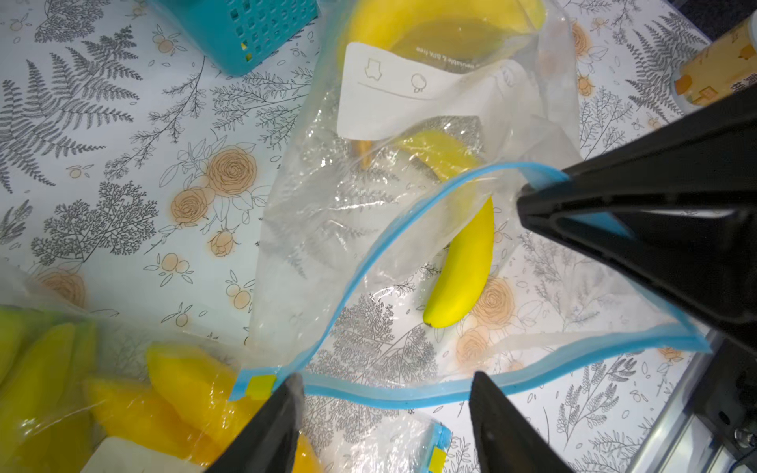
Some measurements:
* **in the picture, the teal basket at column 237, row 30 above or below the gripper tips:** above
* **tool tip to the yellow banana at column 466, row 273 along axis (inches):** 4
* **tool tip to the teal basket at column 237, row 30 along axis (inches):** 7
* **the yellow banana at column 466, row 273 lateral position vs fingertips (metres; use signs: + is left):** -0.06
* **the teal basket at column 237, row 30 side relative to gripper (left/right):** left
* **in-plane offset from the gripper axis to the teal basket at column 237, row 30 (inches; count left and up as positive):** [4, 5]
